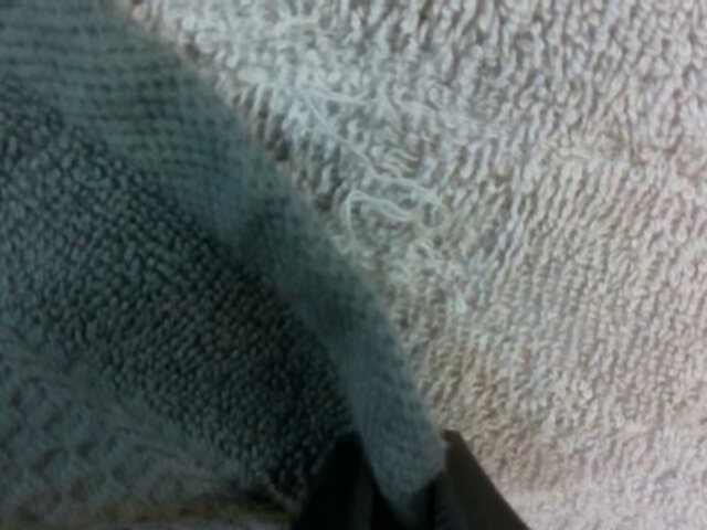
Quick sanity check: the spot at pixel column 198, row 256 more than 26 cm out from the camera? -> No.
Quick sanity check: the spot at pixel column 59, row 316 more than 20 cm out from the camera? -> No.
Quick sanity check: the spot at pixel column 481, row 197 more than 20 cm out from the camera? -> No.
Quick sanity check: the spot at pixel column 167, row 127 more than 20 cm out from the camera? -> No.
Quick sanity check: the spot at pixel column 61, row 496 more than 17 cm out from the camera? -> No.
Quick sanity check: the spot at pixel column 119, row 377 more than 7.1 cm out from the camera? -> Yes.
